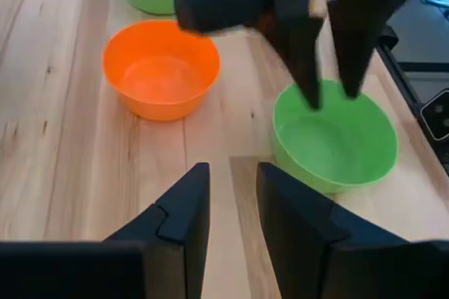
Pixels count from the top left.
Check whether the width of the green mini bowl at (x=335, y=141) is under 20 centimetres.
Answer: Yes.
